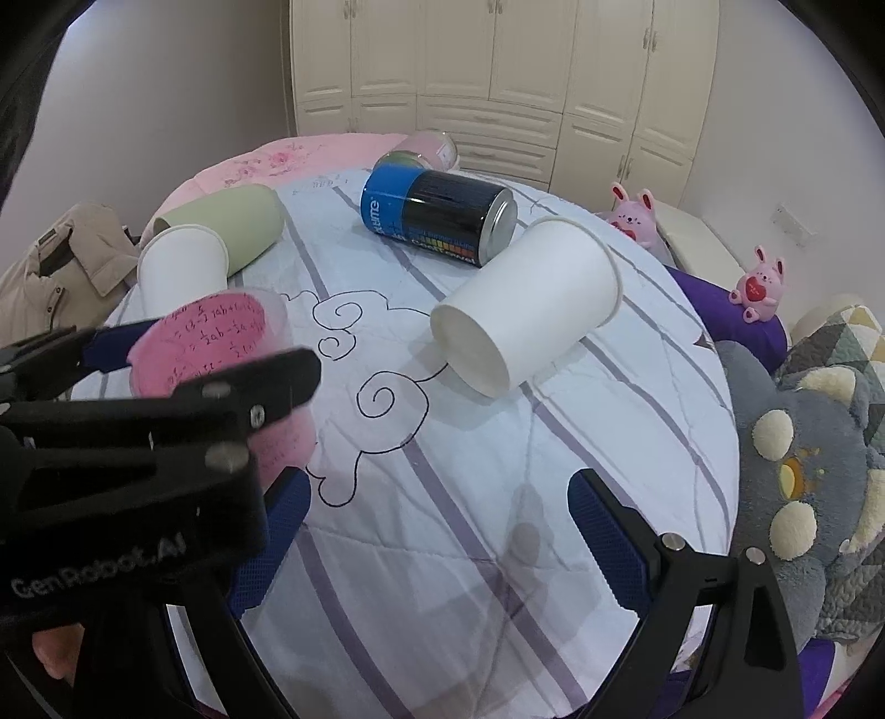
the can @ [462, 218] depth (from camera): 21.1 centimetres
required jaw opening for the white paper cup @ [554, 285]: 5.6 centimetres
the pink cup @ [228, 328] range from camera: 10.9 centimetres
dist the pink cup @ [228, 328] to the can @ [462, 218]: 16.5 centimetres
